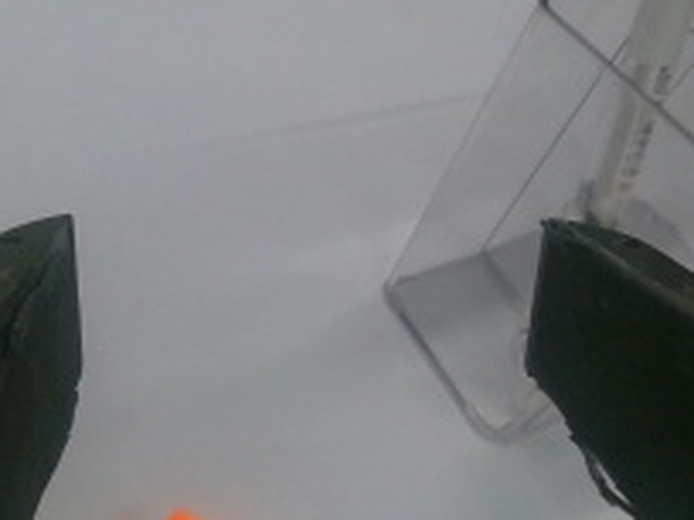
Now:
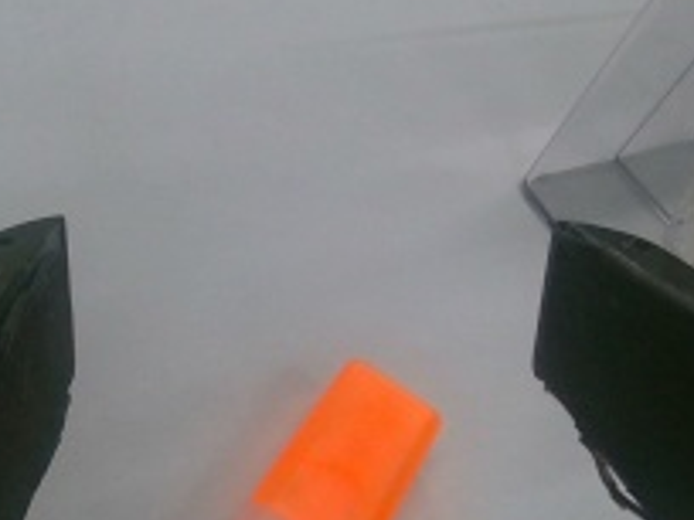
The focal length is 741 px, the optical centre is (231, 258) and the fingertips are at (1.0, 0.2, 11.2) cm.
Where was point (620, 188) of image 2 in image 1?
[485, 284]
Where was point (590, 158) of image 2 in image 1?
[455, 252]
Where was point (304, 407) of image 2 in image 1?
out of view
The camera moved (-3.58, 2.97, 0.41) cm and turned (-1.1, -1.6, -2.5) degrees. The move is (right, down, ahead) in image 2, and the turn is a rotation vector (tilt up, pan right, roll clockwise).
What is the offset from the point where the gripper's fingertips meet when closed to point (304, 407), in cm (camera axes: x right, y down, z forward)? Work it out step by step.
Same point in image 1: out of view, so can't triangulate
Depth by eye ~ 16.9 cm
Right of the camera = (x - centre x) * depth / focal length = (304 - 231) * 16.9 / 741 = 1.7 cm
Down from the camera = (y - centre y) * depth / focal length = (407 - 258) * 16.9 / 741 = 3.4 cm
From the fingertips = (right, down, depth) - fingertips = (1.7, 3.4, 16.9) - (1.0, 0.2, 11.2) = (0.7, 3.2, 5.7) cm
If I closed now, would that point be between the fingertips? no
